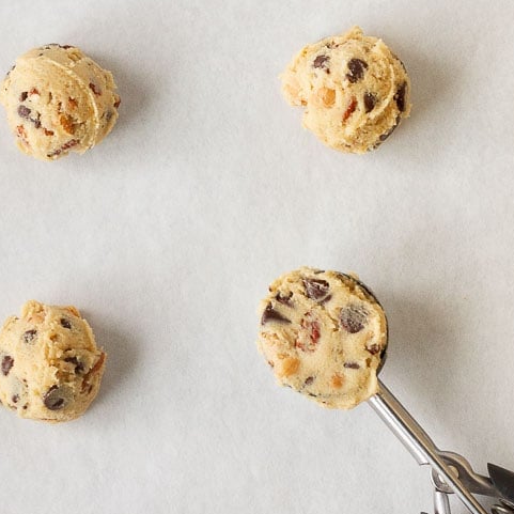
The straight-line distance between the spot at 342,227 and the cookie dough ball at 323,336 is 4 centimeters.
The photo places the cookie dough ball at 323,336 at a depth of 42 centimeters.
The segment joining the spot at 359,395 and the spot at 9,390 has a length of 10 centimeters.
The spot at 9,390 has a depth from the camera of 43 centimeters.
